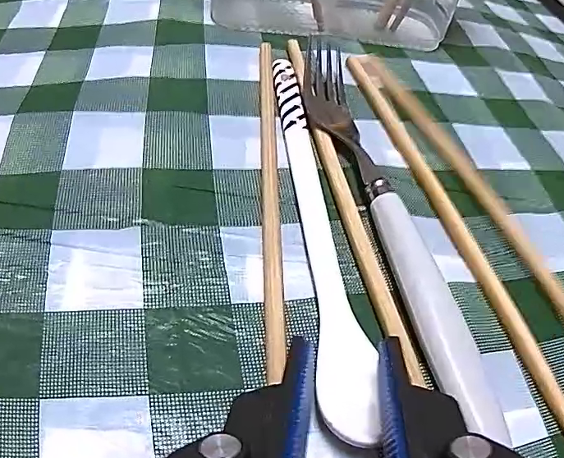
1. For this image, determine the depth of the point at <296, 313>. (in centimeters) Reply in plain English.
The depth of the point at <296, 313> is 15 cm.
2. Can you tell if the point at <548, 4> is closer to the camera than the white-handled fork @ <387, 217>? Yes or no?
no
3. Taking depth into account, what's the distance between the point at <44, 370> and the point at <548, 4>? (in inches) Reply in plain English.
Taking depth into account, the point at <44, 370> and the point at <548, 4> are 19 in apart.
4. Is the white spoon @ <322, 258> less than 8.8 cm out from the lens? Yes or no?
no
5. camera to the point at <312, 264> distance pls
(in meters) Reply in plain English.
The estimated depth of the point at <312, 264> from the camera is 0.16 m.
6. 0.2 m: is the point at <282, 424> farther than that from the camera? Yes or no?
no
